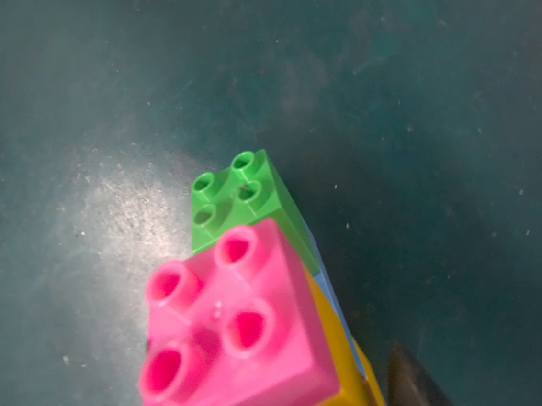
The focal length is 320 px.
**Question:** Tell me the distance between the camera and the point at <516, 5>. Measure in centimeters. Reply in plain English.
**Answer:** The z-distance from the camera to the point at <516, 5> is 15.4 centimeters.

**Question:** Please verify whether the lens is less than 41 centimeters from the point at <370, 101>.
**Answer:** Yes

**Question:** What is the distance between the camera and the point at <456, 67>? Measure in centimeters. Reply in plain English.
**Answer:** The point at <456, 67> sits 15.7 centimeters from the camera.

